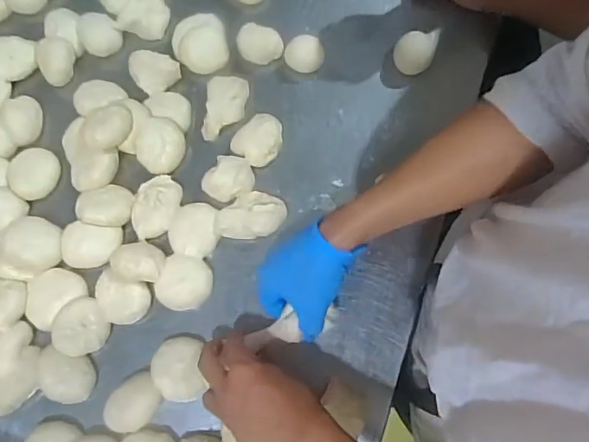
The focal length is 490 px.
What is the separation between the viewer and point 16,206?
22.28 inches

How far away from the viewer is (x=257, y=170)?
585 mm

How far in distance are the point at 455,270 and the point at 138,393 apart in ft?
1.098

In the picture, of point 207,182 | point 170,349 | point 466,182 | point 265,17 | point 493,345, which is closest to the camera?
point 493,345

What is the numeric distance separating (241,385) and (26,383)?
243 millimetres

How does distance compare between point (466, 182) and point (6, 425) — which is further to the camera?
point (6, 425)

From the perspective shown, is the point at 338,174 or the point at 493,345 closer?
the point at 493,345

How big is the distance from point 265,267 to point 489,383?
0.238 meters

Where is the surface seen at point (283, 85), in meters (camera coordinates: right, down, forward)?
(-0.014, -0.173, 0.615)

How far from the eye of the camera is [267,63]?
0.620 metres

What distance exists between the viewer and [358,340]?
1.752 ft

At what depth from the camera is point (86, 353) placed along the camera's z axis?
523 millimetres

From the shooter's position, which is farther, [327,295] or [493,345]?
[327,295]

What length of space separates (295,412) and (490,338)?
0.178 m

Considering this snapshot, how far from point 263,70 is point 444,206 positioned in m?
0.320

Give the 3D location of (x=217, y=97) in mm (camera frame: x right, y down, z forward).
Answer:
(-94, -152, 593)

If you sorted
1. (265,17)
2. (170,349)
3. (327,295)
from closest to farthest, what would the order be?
(327,295) < (170,349) < (265,17)

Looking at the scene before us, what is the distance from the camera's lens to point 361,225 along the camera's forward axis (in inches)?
16.96

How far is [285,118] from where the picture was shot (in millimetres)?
603

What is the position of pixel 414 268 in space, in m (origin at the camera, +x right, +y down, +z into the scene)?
(0.133, 0.052, 0.544)

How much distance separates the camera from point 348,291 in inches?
21.58

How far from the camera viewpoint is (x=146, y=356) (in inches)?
21.29

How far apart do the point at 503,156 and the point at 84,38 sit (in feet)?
1.757
